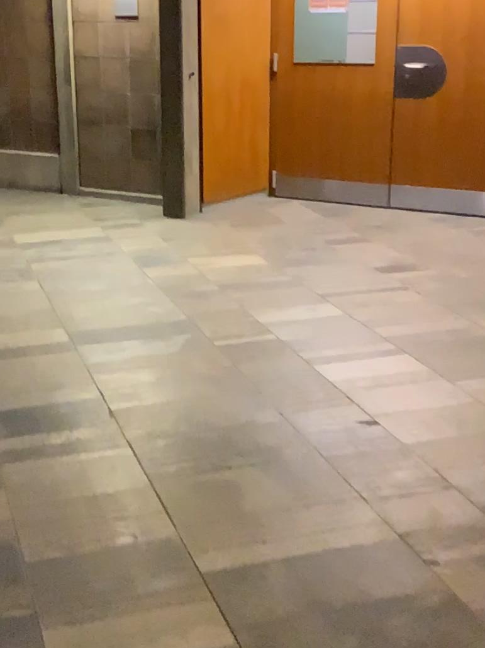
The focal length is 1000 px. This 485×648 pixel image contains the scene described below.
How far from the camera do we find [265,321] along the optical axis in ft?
15.6

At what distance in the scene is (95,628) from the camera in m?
2.48

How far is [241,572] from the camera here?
274cm

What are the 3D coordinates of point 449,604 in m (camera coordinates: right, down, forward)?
(0.52, 0.71, 2.62)

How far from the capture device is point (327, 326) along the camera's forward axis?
185 inches

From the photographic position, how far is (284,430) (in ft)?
11.8

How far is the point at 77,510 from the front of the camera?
119 inches

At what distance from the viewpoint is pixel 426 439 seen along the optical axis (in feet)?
11.7

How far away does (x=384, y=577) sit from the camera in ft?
8.98

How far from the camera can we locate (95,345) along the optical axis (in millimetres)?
4376
